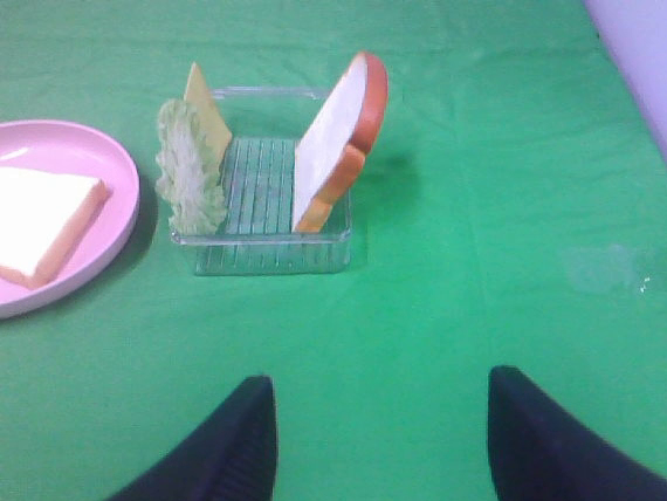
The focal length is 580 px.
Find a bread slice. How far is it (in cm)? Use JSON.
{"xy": [336, 143], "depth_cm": 44.4}
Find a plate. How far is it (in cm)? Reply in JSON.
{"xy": [63, 146], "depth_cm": 52.9}
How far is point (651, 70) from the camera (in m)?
0.646
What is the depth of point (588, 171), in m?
0.568
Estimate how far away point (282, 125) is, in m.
0.582
